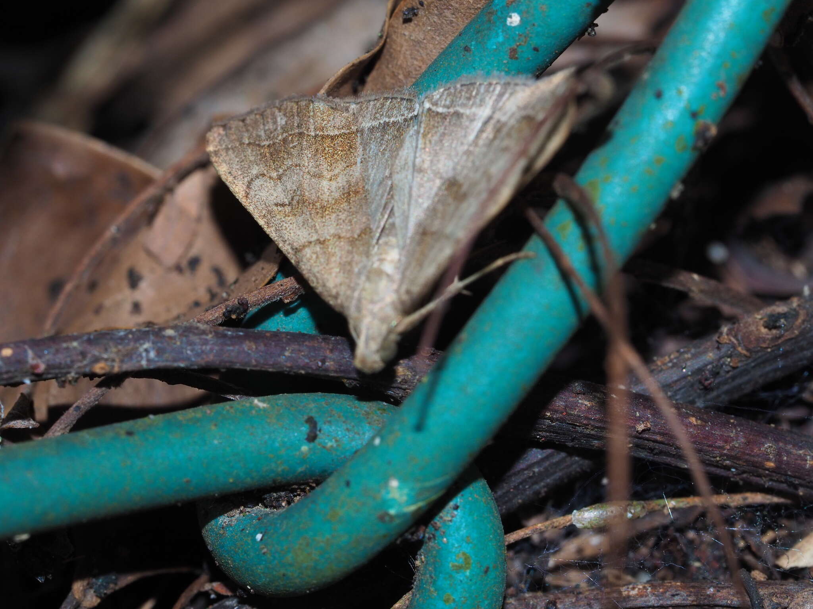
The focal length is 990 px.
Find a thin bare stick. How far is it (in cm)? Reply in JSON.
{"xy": [612, 362], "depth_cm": 4.4}
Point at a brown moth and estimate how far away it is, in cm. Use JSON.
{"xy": [386, 184], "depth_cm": 5.7}
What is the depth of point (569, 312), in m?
0.04
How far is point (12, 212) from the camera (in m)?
0.08
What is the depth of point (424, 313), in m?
0.05
